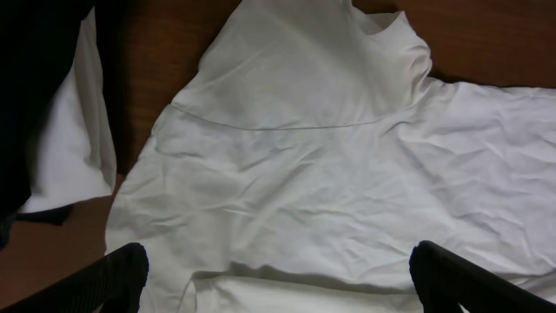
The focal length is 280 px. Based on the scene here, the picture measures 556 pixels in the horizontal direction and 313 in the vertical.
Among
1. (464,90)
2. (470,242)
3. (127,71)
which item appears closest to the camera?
(127,71)

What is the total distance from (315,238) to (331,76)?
143mm

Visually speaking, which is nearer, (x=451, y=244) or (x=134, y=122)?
(x=134, y=122)

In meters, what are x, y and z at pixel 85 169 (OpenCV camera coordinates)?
(-0.123, 0.007, 0.176)

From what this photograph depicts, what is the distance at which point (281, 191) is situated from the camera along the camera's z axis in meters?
0.246

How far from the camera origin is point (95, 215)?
227mm

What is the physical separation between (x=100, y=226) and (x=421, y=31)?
1.058 feet

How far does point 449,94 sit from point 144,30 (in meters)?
0.261

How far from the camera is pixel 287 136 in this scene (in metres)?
0.242

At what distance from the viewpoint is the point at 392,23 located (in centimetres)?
23.1

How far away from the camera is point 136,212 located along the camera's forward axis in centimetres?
23.1

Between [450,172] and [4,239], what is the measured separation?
34.8cm

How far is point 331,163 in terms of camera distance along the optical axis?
25.0 centimetres

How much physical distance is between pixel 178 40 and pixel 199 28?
1.9 centimetres

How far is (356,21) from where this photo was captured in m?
0.232

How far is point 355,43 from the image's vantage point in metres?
0.237

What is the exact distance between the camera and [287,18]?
229 mm

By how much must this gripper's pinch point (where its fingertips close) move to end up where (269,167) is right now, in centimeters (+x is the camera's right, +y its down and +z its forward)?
(-0.8, -2.5, 14.7)

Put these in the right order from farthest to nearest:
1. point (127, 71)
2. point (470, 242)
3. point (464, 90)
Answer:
1. point (470, 242)
2. point (464, 90)
3. point (127, 71)

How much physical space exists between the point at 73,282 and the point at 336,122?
215 mm

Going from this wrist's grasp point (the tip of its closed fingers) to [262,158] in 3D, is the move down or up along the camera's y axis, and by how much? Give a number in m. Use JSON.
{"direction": "up", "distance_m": 0.033}

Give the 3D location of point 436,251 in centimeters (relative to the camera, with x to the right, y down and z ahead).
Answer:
(4.6, 2.8, 8.3)

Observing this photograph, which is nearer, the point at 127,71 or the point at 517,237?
the point at 127,71

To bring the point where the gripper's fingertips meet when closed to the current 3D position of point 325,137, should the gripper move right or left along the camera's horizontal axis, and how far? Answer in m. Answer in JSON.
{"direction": "right", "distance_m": 0.040}

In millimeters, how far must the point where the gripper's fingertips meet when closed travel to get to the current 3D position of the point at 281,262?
169

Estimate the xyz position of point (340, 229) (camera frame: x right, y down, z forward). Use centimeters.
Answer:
(5.4, 6.5, 25.7)
